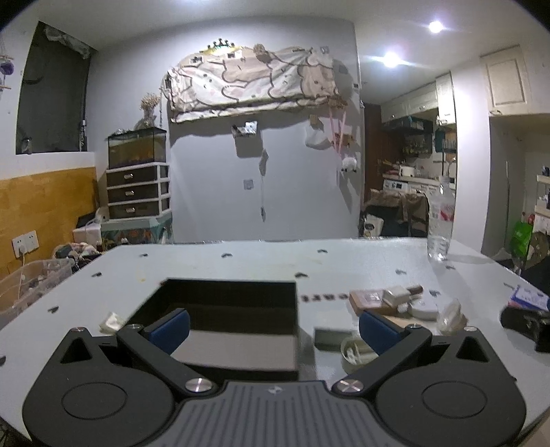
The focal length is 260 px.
How far is point (220,154) from where the picture was taken? Answer in a sentence.
The depth at point (220,154) is 1.35 meters.
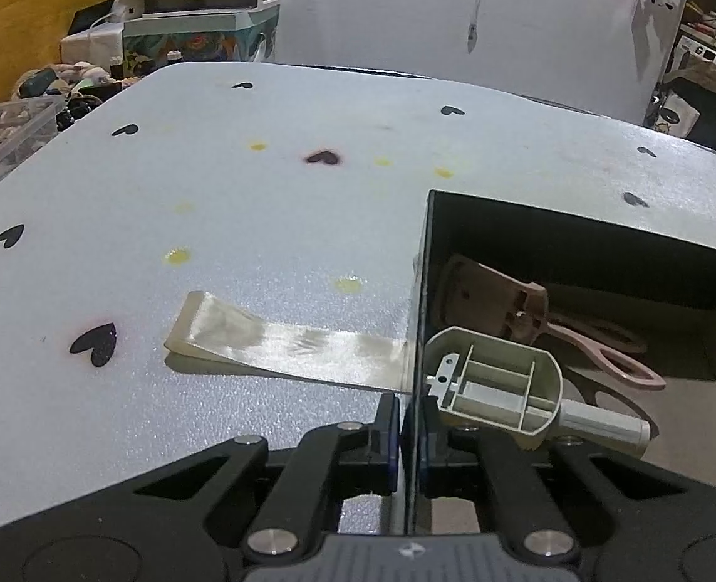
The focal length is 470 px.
How far is point (509,24) from where the picture was taken? Answer in a sentence.
The depth at point (509,24) is 1.08 meters.
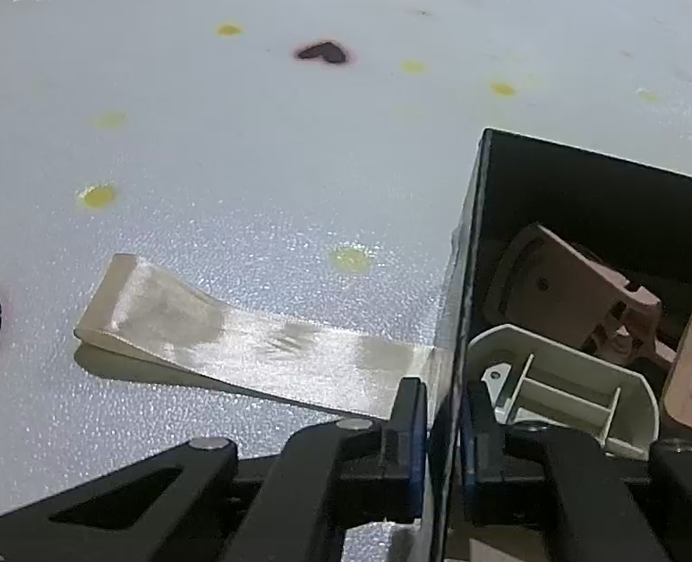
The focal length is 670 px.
How far is point (259,393) from where the picture was taken? Answer in a sentence.
The depth at point (259,393) is 0.20 meters.
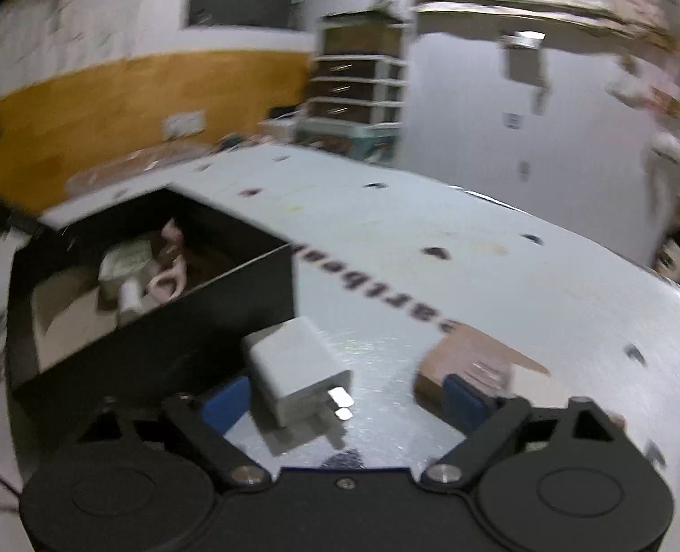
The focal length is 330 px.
How far is point (195,191) from where the picture was taken? Answer in a sentence.
The depth at point (195,191) is 0.48 meters.
